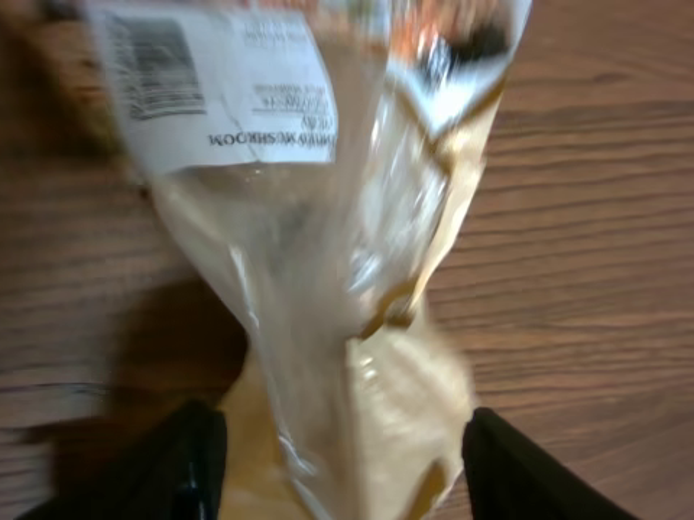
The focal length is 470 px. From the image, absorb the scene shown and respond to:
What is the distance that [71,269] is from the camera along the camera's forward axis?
0.470 feet

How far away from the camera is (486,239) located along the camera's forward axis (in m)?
0.207

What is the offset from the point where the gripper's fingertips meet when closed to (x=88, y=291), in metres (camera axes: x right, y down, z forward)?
(-0.079, -0.024, 0.052)

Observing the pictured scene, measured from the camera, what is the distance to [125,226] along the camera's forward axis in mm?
147

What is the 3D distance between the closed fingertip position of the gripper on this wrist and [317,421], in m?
0.030

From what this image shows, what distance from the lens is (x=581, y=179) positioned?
0.221m

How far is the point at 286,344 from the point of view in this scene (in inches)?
4.97

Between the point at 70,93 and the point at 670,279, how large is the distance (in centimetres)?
30.3

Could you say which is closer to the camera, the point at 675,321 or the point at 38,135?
the point at 38,135

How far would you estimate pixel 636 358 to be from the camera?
0.276 meters

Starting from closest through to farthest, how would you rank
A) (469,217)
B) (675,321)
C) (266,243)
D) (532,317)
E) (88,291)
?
(266,243) → (88,291) → (469,217) → (532,317) → (675,321)

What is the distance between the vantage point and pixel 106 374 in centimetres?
15.5

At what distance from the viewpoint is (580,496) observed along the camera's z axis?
0.200 feet

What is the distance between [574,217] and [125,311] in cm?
19.9

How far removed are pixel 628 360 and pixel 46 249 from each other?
293 millimetres

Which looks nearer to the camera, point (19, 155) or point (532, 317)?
point (19, 155)

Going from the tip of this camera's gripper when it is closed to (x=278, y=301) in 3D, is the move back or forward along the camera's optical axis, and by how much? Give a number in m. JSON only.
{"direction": "forward", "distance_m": 0.030}

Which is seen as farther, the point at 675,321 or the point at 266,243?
the point at 675,321

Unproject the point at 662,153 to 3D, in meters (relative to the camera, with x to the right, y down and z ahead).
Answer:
(0.161, -0.054, 0.240)

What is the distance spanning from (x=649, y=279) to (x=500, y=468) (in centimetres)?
23.9

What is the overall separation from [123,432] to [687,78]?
29.7cm

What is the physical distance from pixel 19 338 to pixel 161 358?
0.043 metres

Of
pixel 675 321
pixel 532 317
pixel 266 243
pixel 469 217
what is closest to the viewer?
pixel 266 243

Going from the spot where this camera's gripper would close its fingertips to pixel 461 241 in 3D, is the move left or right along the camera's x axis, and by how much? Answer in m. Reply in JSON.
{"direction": "right", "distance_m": 0.052}

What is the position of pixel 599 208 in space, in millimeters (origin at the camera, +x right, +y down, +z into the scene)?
(123, -25, 231)

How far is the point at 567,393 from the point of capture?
25.8 cm

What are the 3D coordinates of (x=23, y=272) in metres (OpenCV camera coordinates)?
(-0.097, 0.004, 0.138)
